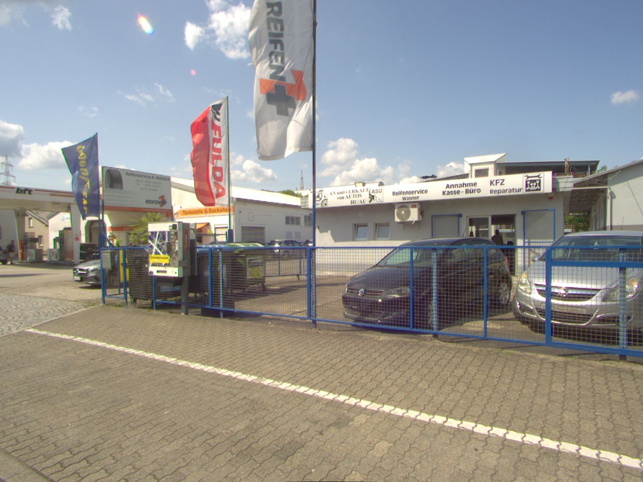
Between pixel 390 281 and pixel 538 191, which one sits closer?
pixel 390 281

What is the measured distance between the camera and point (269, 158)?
670cm

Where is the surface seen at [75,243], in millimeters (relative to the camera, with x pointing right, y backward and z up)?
(-17455, -28300, -171)

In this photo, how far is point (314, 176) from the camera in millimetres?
6274

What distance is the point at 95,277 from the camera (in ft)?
43.1

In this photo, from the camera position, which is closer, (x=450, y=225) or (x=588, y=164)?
(x=450, y=225)

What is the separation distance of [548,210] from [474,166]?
66.4 metres

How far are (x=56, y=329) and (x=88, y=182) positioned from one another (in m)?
12.3

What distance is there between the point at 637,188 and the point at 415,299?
29.7m

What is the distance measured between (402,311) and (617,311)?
8.81ft

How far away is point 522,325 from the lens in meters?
6.35

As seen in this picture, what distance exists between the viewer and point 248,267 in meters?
11.3

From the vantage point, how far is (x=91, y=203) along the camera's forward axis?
1725 centimetres

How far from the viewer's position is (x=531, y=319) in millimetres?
5650

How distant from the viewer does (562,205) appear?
40.8ft

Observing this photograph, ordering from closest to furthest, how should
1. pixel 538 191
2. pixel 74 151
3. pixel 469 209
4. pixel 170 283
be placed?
pixel 170 283 → pixel 538 191 → pixel 469 209 → pixel 74 151

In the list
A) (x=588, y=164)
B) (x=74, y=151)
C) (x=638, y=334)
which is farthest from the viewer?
(x=588, y=164)

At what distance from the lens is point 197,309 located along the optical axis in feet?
29.8

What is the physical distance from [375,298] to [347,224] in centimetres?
1099

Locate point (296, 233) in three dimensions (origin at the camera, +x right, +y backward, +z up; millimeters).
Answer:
(-2324, -36876, 697)

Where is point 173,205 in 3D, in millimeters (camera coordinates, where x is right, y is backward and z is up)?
(-4165, -11167, 941)

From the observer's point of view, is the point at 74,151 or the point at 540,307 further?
the point at 74,151

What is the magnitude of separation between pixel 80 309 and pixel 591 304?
31.3 ft
